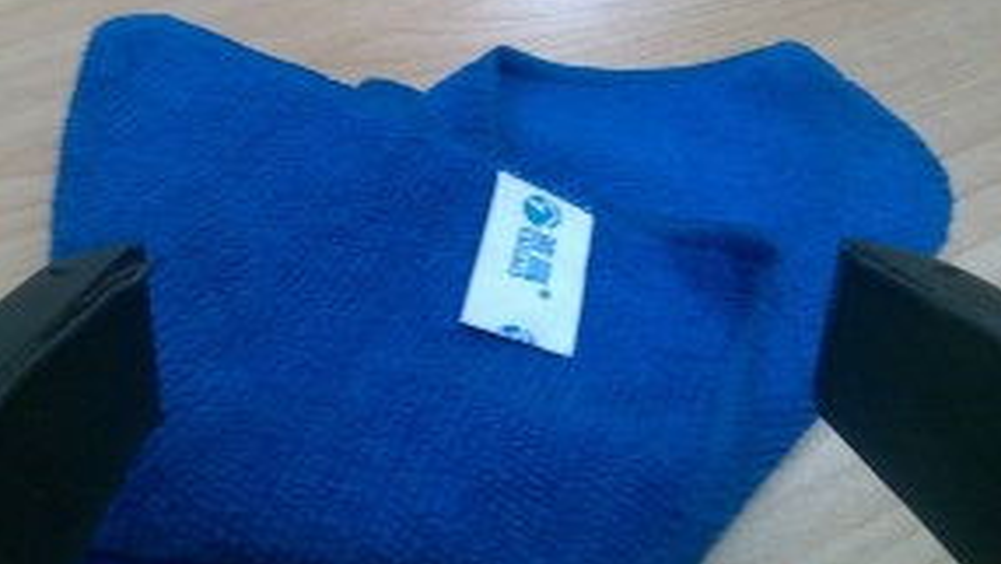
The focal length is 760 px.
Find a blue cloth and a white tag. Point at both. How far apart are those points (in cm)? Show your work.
Blue cloth: at (411, 460), depth ≈ 12.3 cm
White tag: at (523, 299), depth ≈ 15.5 cm
Difference across the image ≈ 3.3 cm
Depth difference = 15.5 − 12.3 = 3.2 cm
Straight-line distance = √(difference across the image² + depth difference²) = √(3.3² + 3.2²) = 4.6 cm
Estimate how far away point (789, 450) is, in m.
0.134
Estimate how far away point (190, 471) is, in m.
0.119
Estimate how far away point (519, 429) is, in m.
0.129
